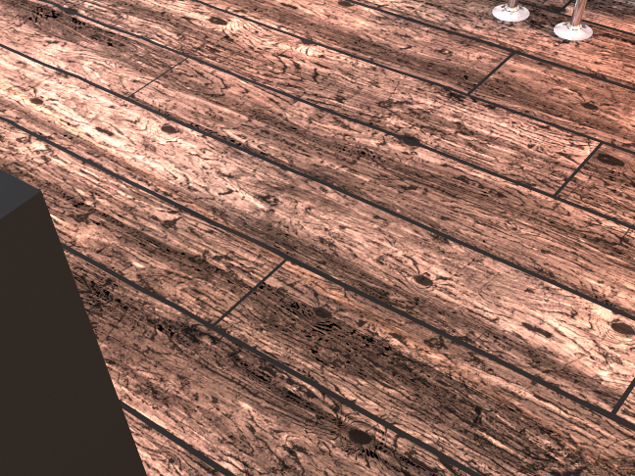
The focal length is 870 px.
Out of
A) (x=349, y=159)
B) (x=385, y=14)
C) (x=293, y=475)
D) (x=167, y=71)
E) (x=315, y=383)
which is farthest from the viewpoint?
(x=385, y=14)

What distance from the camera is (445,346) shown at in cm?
141

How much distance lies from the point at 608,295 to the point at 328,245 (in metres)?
0.48

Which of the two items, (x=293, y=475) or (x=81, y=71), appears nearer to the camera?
(x=293, y=475)

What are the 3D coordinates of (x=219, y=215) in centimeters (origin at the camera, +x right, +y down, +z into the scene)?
(-19, -4, 164)

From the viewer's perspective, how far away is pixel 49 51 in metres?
2.07

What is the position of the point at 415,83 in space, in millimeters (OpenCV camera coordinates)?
(214, -337, 1953)

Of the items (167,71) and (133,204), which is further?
(167,71)

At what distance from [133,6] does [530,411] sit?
4.83 ft

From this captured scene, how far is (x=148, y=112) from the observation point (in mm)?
1886

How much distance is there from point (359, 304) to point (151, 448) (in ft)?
1.41

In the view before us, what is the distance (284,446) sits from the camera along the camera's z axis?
1278 millimetres

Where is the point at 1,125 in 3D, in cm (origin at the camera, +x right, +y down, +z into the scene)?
(-68, -24, 186)

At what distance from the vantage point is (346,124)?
1845 mm

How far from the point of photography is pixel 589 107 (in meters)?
1.88

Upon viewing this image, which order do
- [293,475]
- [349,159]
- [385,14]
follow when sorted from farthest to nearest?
[385,14]
[349,159]
[293,475]

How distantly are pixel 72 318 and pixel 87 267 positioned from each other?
1045 millimetres

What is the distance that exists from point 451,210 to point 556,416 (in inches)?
18.6

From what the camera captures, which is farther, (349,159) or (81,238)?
(349,159)

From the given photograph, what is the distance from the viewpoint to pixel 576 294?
1494 mm

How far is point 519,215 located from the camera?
1.64 metres

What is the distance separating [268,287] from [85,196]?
0.44m

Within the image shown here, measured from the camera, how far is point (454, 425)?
1.31 m
